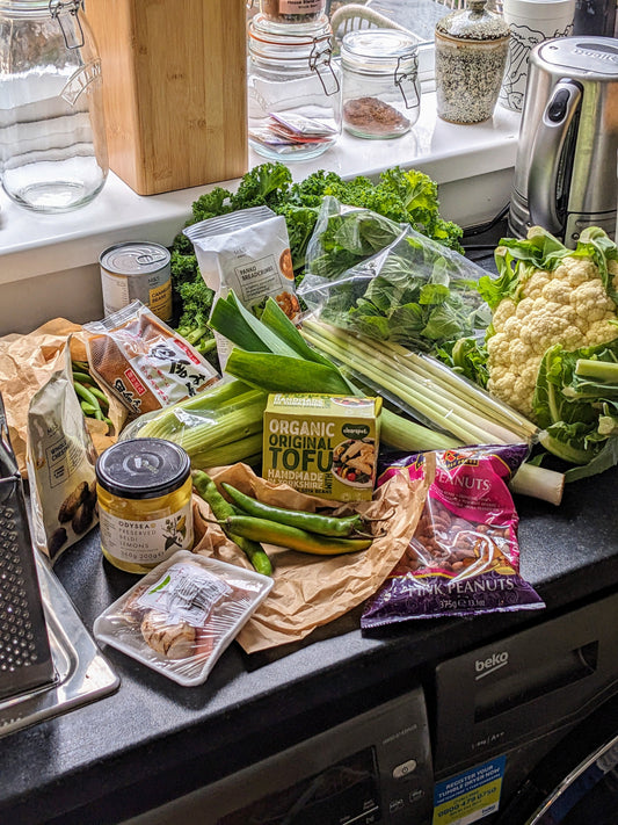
1. Judging by depth only, is the purple foil packet near (458, 540) nearer to the viewer than the green leafy vegetable near (304, 218)?
yes
2. Let me know the depth of the crumpled paper bag near (312, 573). No need to be exact. Tell me briefly.
It's roughly 1.4 m from the lens.
3. From the camera, how far is the clear plastic bag of greens near (389, 281)? No need to be exact. Tell me briefly.
Around 1.6 m.
4. If I'm looking through this camera, how far away is the spot at (423, 335)? No need to be exact. Tell me briefly.
It's 1.6 m away.
